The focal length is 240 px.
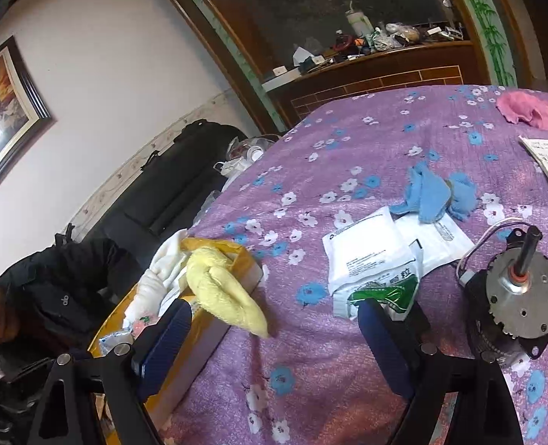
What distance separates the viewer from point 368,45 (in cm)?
78.3

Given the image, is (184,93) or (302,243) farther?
(184,93)

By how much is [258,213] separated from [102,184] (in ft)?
4.033

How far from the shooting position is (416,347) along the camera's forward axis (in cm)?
6.3

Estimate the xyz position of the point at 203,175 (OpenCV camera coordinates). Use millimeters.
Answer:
(-380, -256, 1225)

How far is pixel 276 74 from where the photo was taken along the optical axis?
1.143 meters

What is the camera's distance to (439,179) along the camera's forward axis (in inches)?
6.33

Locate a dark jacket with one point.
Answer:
[57, 295]

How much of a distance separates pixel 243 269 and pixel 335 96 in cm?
114.1

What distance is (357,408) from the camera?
4.08 inches

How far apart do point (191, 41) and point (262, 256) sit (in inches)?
74.00

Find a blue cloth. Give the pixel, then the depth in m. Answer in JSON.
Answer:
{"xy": [434, 196], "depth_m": 0.159}

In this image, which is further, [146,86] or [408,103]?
[146,86]

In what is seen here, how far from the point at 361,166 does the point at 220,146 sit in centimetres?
114.7

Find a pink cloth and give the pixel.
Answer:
[533, 108]

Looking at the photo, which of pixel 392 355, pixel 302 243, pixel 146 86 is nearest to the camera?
pixel 392 355

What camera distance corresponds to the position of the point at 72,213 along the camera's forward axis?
957 mm

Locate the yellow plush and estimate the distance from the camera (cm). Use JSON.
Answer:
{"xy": [225, 292], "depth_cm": 18.3}

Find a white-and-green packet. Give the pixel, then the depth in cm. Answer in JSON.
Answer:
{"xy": [373, 269], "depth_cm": 17.1}

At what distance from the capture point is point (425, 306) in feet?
0.431

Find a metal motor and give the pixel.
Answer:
(514, 303)

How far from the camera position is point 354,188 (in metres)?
0.277

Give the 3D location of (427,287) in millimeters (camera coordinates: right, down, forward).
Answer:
(112, 46, 141)
